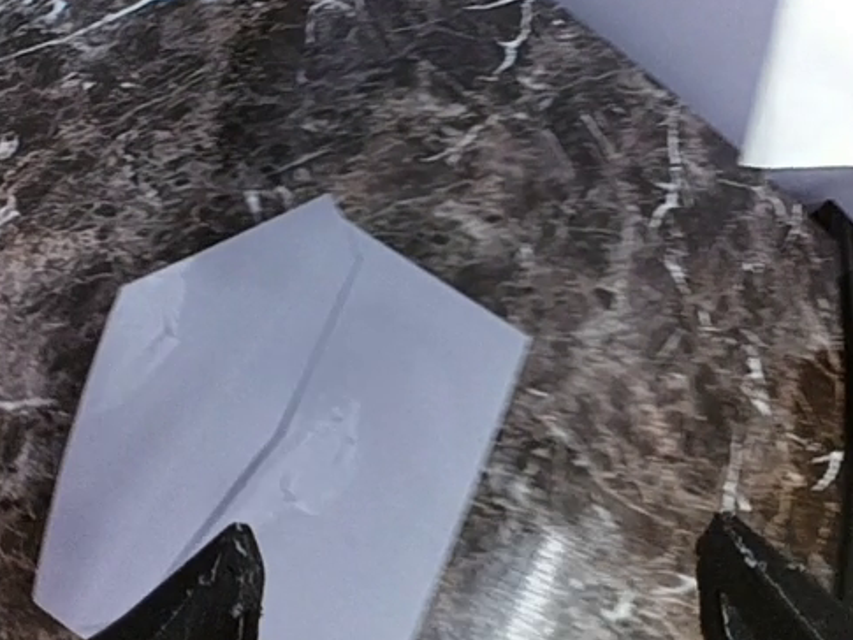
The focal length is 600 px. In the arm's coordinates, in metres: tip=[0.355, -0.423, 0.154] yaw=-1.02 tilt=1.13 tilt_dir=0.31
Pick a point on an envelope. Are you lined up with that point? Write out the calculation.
Envelope: at (294, 384)
Spot straight below the gripper: (311, 590)
Offset right in the picture ≈ -0.015 m
Offset up in the picture ≈ 0.083 m
Picture right, in the arm's axes = (cos(yaw), sin(yaw)) = (cos(-1.02), sin(-1.02)) = (0.523, -0.852)
Picture up, in the arm's axes = (-sin(yaw), cos(yaw)) = (0.852, 0.523)
Move = offset right × picture right + offset up × picture up = -0.015 × (0.523, -0.852) + 0.083 × (0.852, 0.523) = (0.063, 0.056) m
Goal = tip + move = (0.355, -0.423) + (0.063, 0.056) = (0.418, -0.367) m
Length of the move = √(0.063² + 0.056²) = 0.084 m
Lined up (within 0.02 m)? 0.084 ≥ 0.02, so no
